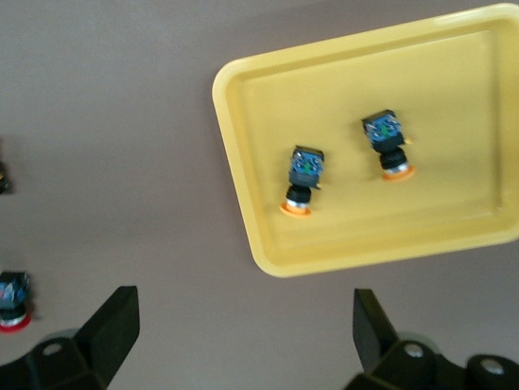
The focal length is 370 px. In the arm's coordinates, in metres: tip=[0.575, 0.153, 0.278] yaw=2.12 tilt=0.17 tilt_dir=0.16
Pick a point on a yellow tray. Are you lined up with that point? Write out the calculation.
Yellow tray: pixel (456, 75)
Going straight down, the gripper lands at: (277, 151)
Gap right in the image ≈ 0.197 m
Gap up in the image ≈ 0.086 m
Image right, in the arm's axes = (cos(yaw), sin(yaw)) = (cos(2.12), sin(2.12)) = (-0.522, 0.853)
Image up, in the arm's axes = (-sin(yaw), cos(yaw)) = (-0.853, -0.522)
Move = gap right * image right + gap up * image up = 0.197 * (-0.522, 0.853) + 0.086 * (-0.853, -0.522) = (-0.176, 0.123) m
Target = tip + move = (0.575, 0.153) + (-0.176, 0.123) = (0.399, 0.276) m
Length of the move = sqrt((-0.176)^2 + 0.123^2) = 0.215 m
Lined up (within 0.02 m)? 0.215 >= 0.02, so no
